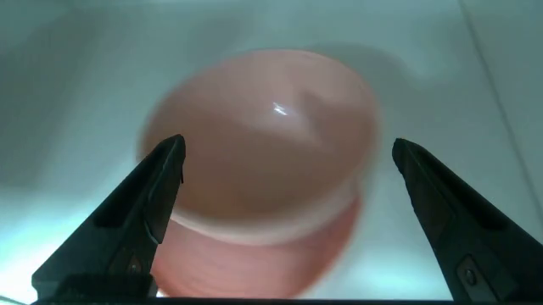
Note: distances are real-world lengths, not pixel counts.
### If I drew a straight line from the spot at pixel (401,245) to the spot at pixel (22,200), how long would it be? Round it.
34 centimeters

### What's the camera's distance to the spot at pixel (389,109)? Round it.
25 centimeters

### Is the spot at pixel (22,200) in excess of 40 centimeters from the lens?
no

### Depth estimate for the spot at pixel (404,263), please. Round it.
17 centimeters

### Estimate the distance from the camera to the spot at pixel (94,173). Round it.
27 centimeters

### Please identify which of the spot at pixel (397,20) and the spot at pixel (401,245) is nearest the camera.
the spot at pixel (401,245)

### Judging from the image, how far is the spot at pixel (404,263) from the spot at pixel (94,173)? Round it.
28 centimeters

